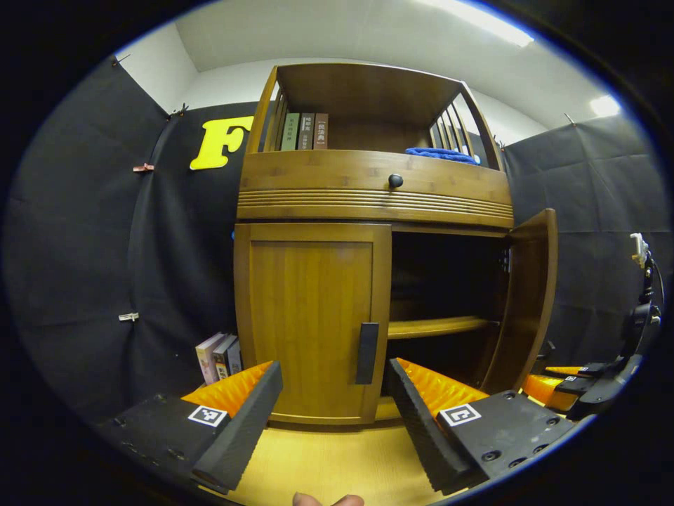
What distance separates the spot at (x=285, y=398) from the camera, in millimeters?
Roughly 389 mm.
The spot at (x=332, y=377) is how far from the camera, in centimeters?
Roughly 38.9 cm.
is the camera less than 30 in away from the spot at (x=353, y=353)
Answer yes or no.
Yes.
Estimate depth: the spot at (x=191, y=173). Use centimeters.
Roughly 76.6 cm.
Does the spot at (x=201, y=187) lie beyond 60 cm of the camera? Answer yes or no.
Yes.
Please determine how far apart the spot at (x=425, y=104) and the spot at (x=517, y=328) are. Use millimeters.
Roughly 842 mm.
